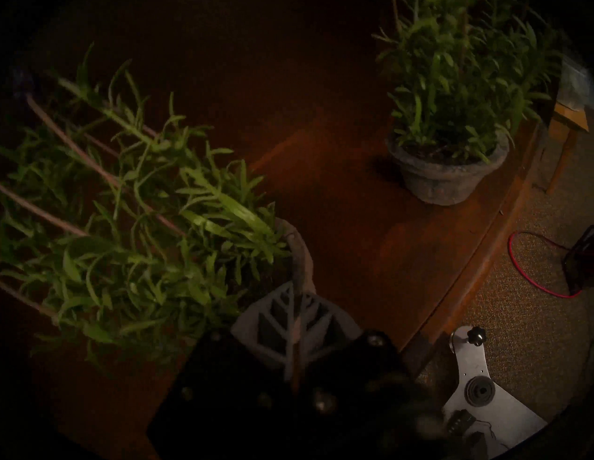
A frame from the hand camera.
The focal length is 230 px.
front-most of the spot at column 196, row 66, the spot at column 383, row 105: the spot at column 196, row 66
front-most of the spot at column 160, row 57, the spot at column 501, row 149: the spot at column 501, row 149
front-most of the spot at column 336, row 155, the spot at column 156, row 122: the spot at column 156, row 122
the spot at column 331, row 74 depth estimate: 33.1 cm
